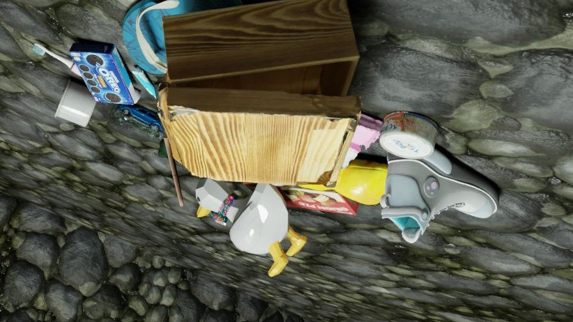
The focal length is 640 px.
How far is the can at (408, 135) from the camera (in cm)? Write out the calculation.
Edges: (379, 136), (437, 136)
Real span across the view ≈ 9.3 cm
Apparent span = 437 - 379 = 58 px
Depth = focal length * real span / apparent span = 640 * 9.3 / 58 = 102.6 cm
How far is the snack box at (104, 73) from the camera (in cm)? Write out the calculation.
Edges: (87, 41), (118, 104)
Real span across the view ≈ 12.9 cm
Apparent span = sqrt((118 - 87)^2 + (104 - 41)^2) = 70 px
Depth = focal length * real span / apparent span = 640 * 12.9 / 70 = 117.9 cm
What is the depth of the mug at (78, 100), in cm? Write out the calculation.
Edges: (83, 84), (68, 121)
Real span across the view ≈ 8.4 cm
Apparent span = sqrt((83 - 68)^2 + (121 - 84)^2) = 40 px
Depth = focal length * real span / apparent span = 640 * 8.4 / 40 = 134.4 cm
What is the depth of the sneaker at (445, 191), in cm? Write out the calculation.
Edges: (381, 197), (499, 197)
Real span across the view ≈ 20.6 cm
Apparent span = 499 - 381 = 118 px
Depth = focal length * real span / apparent span = 640 * 20.6 / 118 = 111.7 cm
